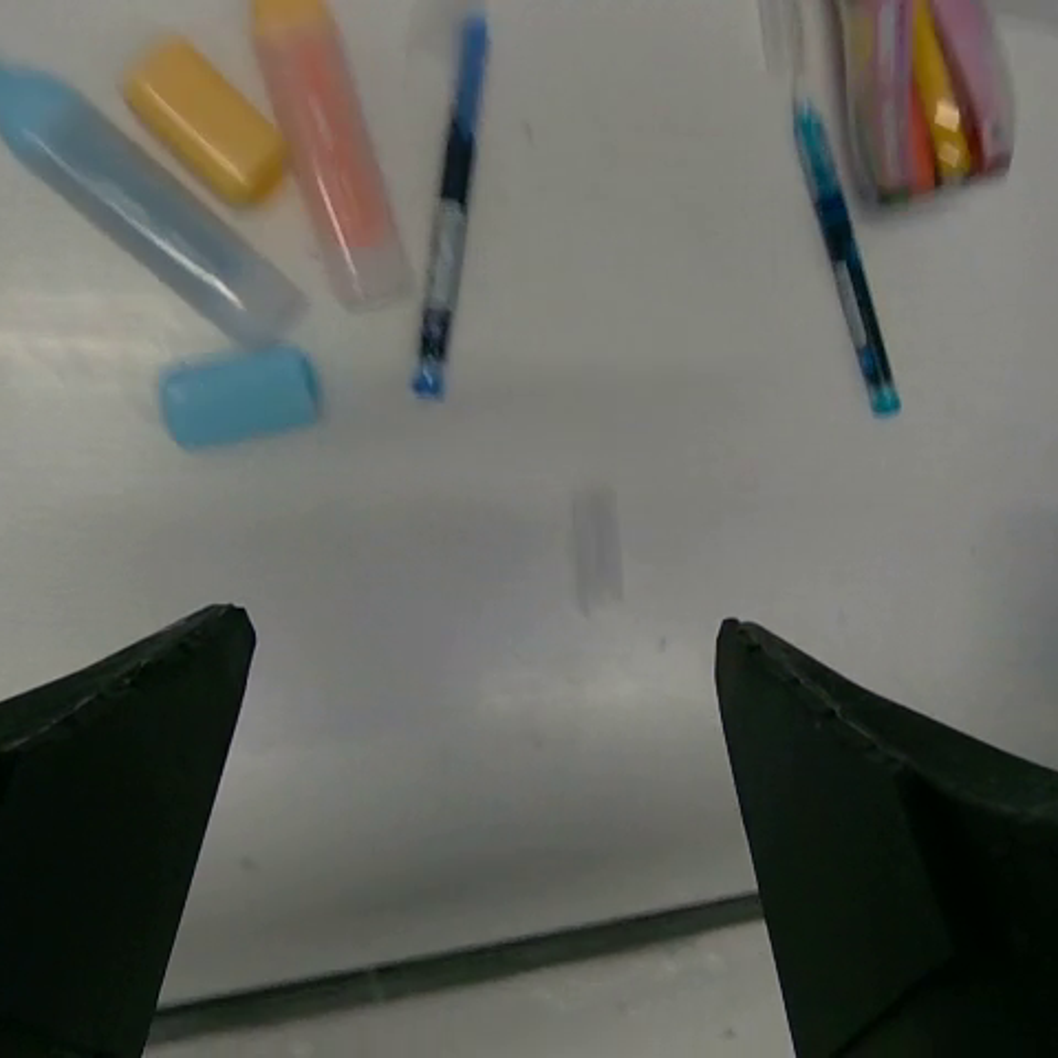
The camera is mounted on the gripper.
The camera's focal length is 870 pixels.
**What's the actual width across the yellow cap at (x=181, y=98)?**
~23 millimeters

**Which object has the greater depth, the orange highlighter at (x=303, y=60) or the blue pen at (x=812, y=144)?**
The blue pen

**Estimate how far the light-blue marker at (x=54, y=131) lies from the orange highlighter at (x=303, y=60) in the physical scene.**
~68 millimeters

